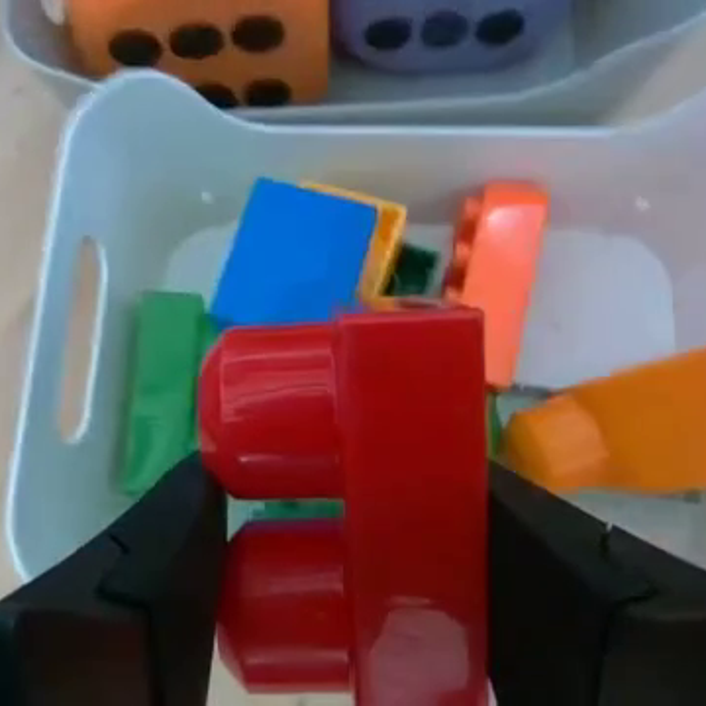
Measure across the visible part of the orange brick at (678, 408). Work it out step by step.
True size ≈ 3.1 cm
Edges: (665, 361), (702, 489)
Apparent size = sqrt((702 - 665)^2 + (489 - 361)^2) = 133 px
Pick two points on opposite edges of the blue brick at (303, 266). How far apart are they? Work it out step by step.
True size ≈ 3.6 cm
Edges: (232, 248), (358, 281)
Apparent size = sqrt((358 - 232)^2 + (281 - 248)^2) = 130 px
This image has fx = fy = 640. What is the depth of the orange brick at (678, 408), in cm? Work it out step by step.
Depth = focal length * true size / apparent size = 640 * 3.1 / 133 = 14.9 cm
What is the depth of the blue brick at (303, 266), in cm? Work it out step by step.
Depth = focal length * true size / apparent size = 640 * 3.6 / 130 = 17.7 cm
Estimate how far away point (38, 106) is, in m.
0.261
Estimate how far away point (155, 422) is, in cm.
18.9
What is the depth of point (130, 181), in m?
0.189
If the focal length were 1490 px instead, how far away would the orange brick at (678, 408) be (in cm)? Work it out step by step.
Depth = focal length * true size / apparent size = 1490 * 3.1 / 133 = 34.7 cm
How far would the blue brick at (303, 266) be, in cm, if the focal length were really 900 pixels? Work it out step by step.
Depth = focal length * true size / apparent size = 900 * 3.6 / 130 = 24.9 cm
